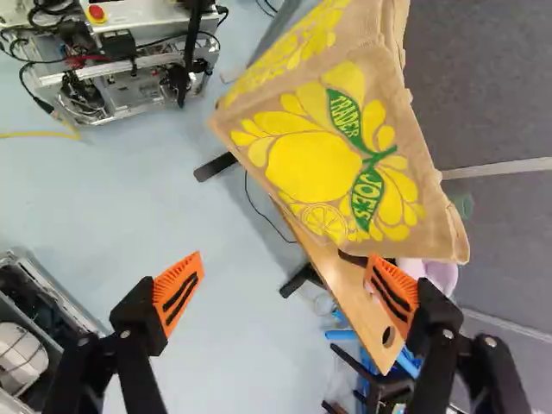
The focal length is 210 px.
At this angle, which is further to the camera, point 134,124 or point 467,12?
point 134,124

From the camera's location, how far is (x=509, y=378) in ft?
0.276

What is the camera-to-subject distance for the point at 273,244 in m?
1.264

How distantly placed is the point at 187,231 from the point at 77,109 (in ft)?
2.011

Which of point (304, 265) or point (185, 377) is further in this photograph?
point (304, 265)

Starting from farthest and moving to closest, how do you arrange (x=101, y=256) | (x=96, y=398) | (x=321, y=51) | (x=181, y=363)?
(x=181, y=363)
(x=101, y=256)
(x=321, y=51)
(x=96, y=398)

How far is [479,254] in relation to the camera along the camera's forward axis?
2.892 feet

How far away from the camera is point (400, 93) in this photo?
11.01 inches

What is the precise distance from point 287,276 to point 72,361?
4.176 feet

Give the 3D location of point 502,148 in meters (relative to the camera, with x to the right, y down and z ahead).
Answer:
(0.673, -0.203, 0.623)

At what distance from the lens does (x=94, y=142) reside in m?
0.838

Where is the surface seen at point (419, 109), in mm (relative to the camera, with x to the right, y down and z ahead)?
(472, -366, 719)

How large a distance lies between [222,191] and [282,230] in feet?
1.416

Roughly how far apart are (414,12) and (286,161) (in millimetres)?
630

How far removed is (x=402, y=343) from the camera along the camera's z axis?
0.804m

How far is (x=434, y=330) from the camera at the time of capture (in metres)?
0.110

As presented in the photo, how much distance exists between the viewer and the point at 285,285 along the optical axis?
4.282 ft
